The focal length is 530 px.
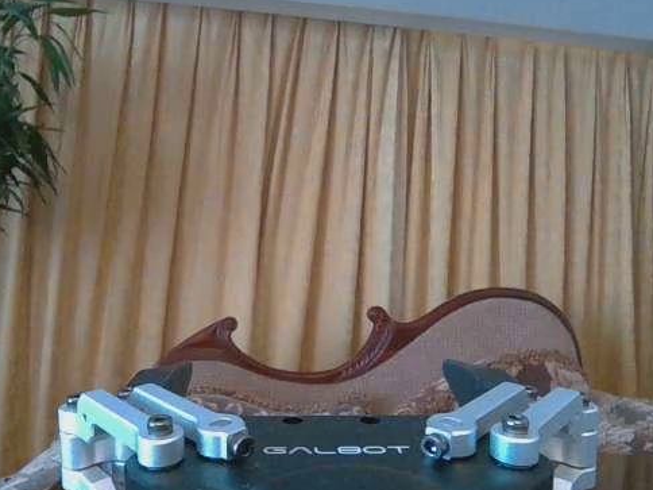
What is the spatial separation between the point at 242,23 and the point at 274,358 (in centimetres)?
162.0

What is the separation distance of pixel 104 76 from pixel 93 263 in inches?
35.04

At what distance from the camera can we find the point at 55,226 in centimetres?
237.0

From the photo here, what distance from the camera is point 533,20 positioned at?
95.88 inches

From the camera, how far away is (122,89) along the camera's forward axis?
96.88 inches

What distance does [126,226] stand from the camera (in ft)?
7.951

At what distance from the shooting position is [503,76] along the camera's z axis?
9.085 ft

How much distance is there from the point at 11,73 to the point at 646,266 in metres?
3.044

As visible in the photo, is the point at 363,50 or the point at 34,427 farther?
the point at 363,50

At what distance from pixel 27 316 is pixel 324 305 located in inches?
53.73

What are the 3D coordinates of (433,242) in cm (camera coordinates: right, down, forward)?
(51.8, -1.2, 263.0)

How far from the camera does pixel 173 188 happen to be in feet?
8.107

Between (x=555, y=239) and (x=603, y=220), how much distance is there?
0.982 ft

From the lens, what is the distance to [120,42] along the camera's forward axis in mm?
2476

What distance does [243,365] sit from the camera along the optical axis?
191.5 centimetres

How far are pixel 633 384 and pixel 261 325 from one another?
71.24 inches

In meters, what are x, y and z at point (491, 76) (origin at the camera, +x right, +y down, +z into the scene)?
(0.837, -0.859, 2.763)

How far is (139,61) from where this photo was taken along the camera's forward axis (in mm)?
2481

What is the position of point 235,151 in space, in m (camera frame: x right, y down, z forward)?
(-0.437, -0.444, 2.524)
